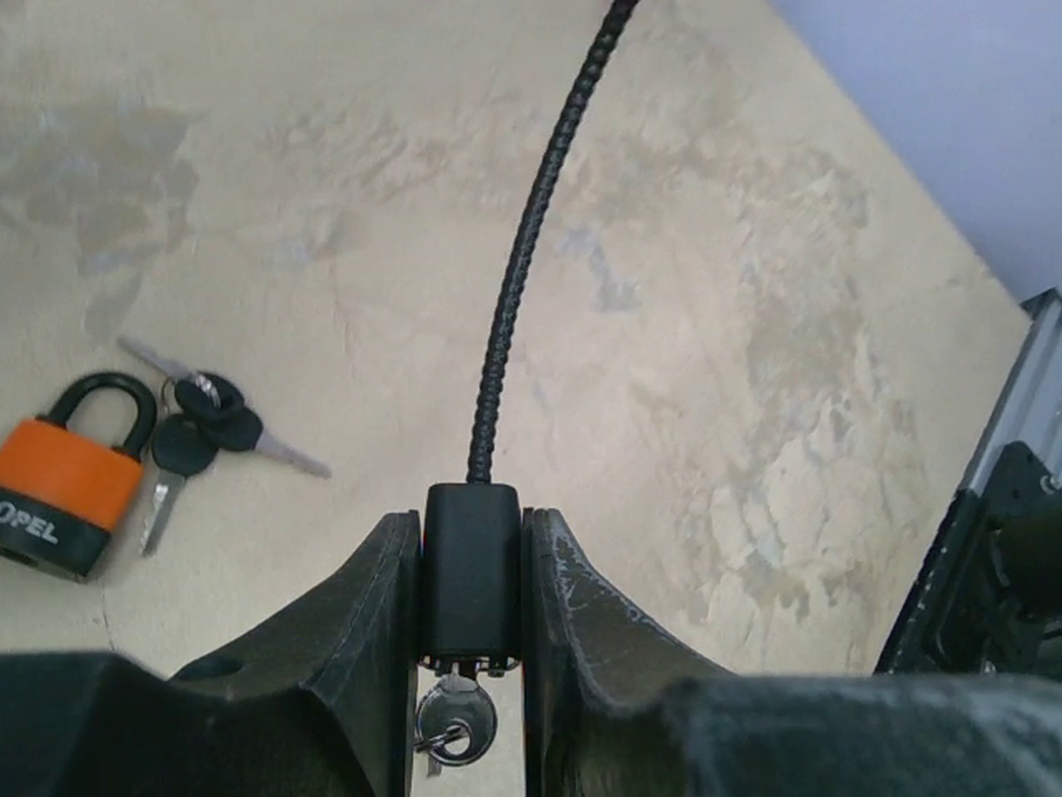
Give me the longest visible dimension of the padlock.
A: 4 cm
B: 7 cm
B: 7 cm
How wide is the padlock where the fingers would close on it?
A: 4 cm
B: 7 cm
A: 4 cm
Need to know the nearer one: the padlock or the black shackle.
A: the padlock
B: the black shackle
A: the padlock
